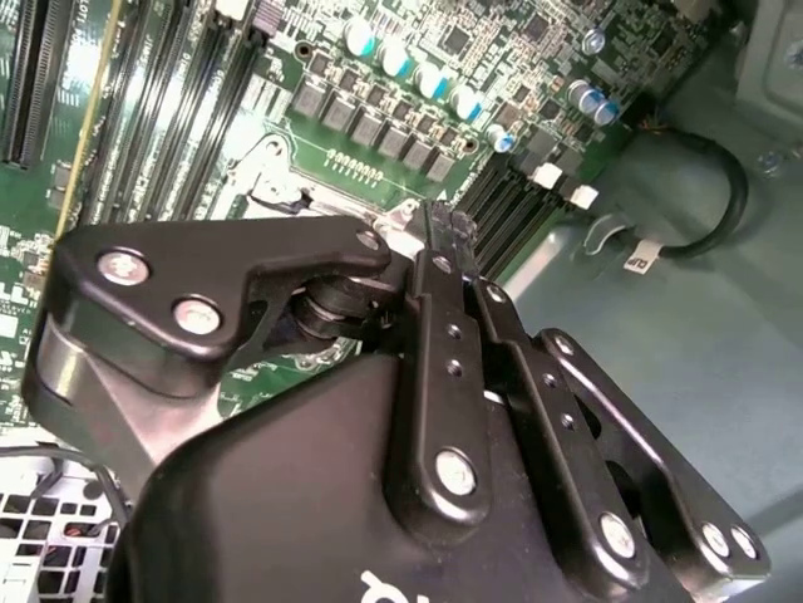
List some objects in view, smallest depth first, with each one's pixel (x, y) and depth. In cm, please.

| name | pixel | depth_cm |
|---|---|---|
| black memory slot | [43, 25] | 13.0 |
| black memory slot | [172, 34] | 13.9 |
| blue silver capacitor | [359, 34] | 14.3 |
| black cable | [735, 173] | 14.6 |
| black memory slot | [203, 65] | 14.6 |
| blue silver capacitor | [394, 59] | 14.9 |
| green motherboard | [141, 109] | 15.0 |
| black memory slot | [237, 78] | 15.0 |
| blue silver capacitor | [582, 96] | 16.9 |
| blue silver capacitor | [499, 140] | 17.2 |
| blue silver capacitor | [606, 113] | 17.3 |
| black cable | [118, 504] | 23.0 |
| white perforated metal panel | [58, 540] | 26.8 |

